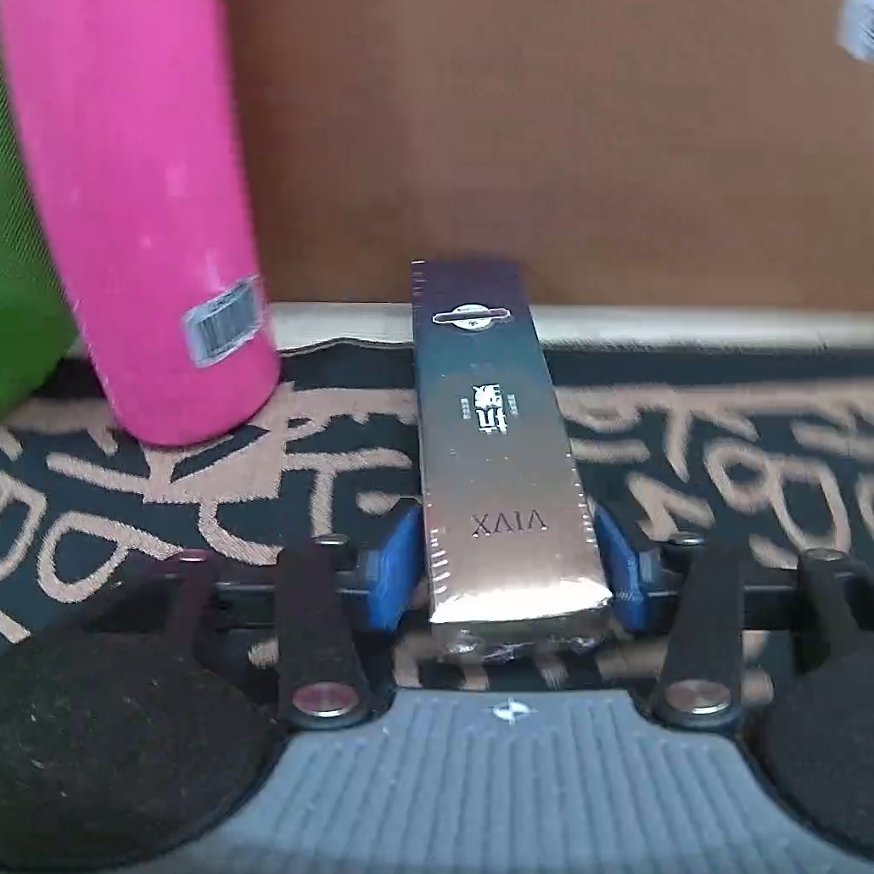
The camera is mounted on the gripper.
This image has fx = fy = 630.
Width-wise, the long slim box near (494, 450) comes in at 3.8 cm.
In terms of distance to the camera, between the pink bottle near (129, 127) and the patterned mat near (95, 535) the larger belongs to the patterned mat.
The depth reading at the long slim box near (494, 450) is 15.7 cm.
